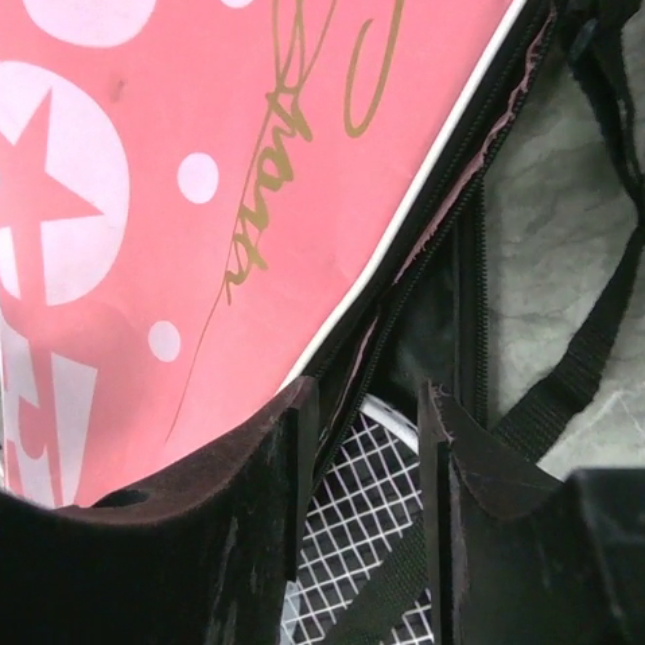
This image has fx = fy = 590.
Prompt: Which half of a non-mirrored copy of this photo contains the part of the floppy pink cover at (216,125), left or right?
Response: Left

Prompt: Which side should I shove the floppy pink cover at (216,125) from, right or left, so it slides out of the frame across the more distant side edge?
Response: Left

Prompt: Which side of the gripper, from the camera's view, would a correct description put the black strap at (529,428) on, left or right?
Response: Right

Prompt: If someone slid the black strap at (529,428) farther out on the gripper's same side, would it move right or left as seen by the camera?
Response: Right

